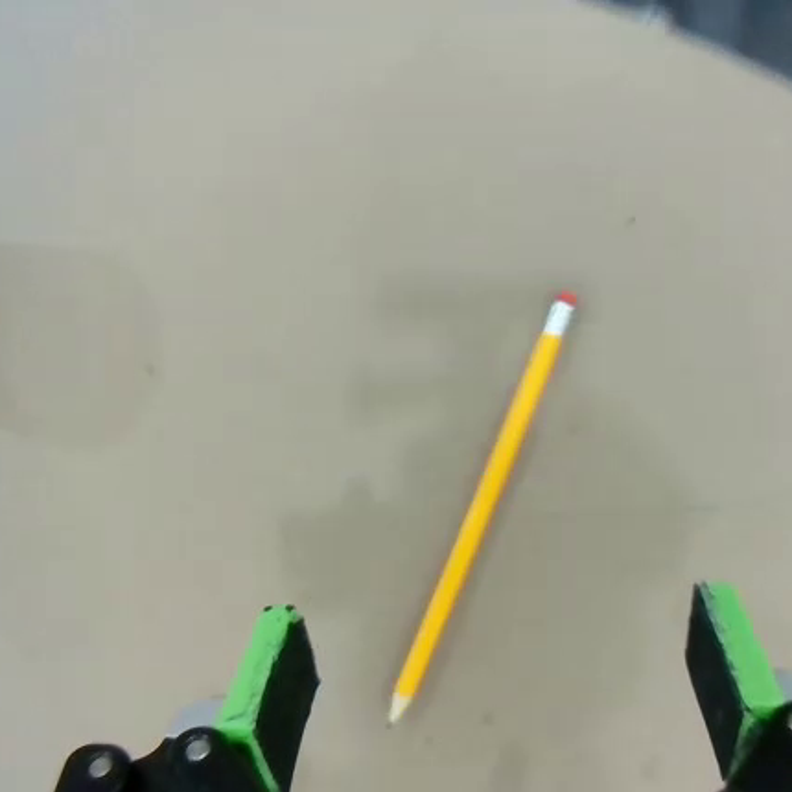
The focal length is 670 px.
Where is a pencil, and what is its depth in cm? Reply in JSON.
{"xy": [479, 507], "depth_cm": 25.1}
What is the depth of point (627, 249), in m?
0.250
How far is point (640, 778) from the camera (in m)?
0.278
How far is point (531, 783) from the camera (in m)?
0.273
